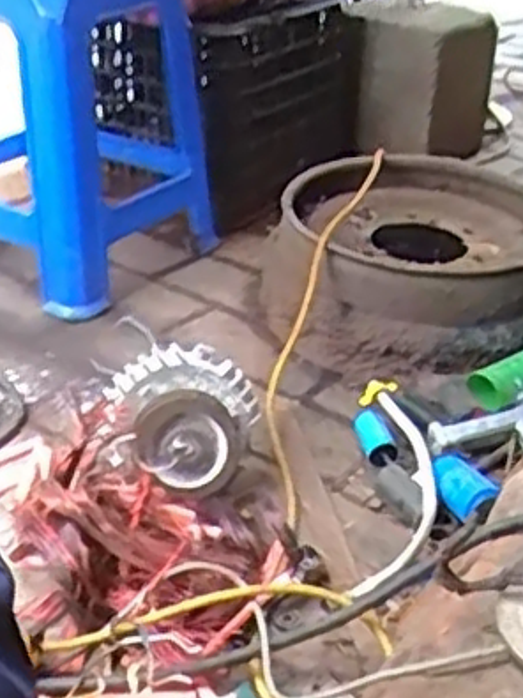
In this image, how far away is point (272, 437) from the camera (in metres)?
1.25

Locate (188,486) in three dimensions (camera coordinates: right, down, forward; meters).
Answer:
(-0.076, 0.142, 1.064)

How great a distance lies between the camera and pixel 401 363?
4.618 ft

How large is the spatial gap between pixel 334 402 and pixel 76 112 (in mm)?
543

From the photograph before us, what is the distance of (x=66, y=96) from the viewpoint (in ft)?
4.70

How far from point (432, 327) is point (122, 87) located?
87.4 cm

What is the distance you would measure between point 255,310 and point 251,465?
46.7 cm

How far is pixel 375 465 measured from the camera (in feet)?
3.99

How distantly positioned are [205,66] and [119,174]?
0.847 ft

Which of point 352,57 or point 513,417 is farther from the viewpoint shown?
point 352,57

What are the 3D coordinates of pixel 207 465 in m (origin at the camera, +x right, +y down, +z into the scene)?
(-0.057, 0.123, 1.086)

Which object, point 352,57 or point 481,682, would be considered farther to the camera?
point 352,57

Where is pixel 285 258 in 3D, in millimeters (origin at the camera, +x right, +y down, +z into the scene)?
(36, -133, 1558)

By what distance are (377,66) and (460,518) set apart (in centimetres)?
147.4

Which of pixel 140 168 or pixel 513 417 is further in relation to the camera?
pixel 140 168

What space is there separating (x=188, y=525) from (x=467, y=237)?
80.7 centimetres

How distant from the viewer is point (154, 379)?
1.14 metres

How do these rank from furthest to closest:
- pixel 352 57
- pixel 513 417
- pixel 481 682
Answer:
1. pixel 352 57
2. pixel 513 417
3. pixel 481 682

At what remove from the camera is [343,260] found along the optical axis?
56.38 inches

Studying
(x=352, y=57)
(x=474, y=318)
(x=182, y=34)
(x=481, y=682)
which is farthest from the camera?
(x=352, y=57)

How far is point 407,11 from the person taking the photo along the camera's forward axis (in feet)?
7.81

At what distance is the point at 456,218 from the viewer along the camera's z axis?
1688 mm

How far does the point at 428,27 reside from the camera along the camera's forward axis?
2291 millimetres
